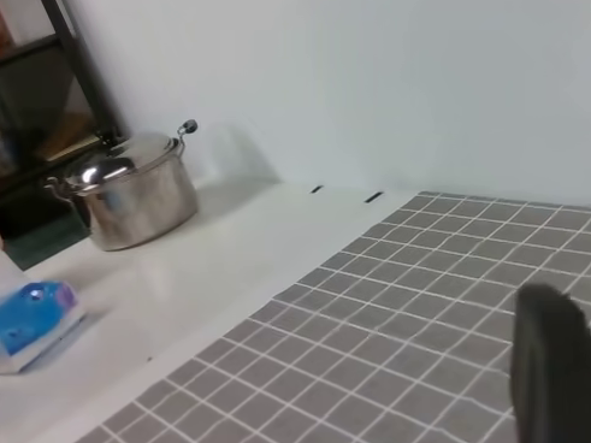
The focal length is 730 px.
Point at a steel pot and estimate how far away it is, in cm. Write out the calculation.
Position in the image: (134, 189)
Endpoints: (116, 144), (154, 237)
Apparent span = √((154 - 116)² + (237 - 144)²) = 100 px
Real span ≈ 18.1 cm
Depth = focal length · real span / apparent span = 730 · 18.1 / 100 = 132.1 cm
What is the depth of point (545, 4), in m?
0.768
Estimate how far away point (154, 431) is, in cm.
69.1
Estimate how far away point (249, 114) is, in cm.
129.2
